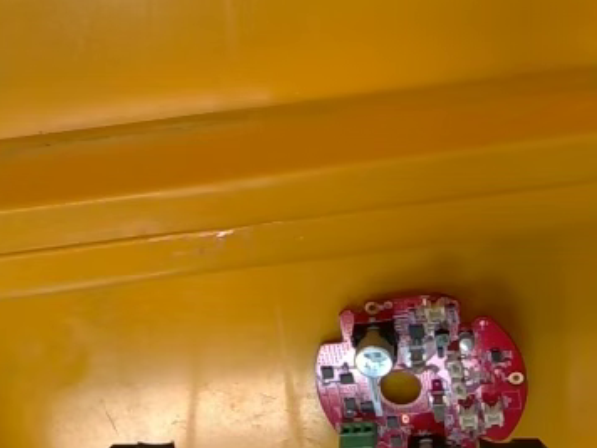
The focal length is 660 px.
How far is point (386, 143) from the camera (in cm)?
20.9
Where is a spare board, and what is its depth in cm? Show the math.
Pixel: (420, 393)
Endpoints: (320, 350), (518, 419)
Size in the image = sqrt((518 - 320)^2 + (419 - 350)^2) = 210 px
True size: about 9.2 cm
Depth = focal length * true size / size in the image = 660 * 9.2 / 210 = 28.9 cm
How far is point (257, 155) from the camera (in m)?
0.213
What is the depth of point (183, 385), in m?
0.293
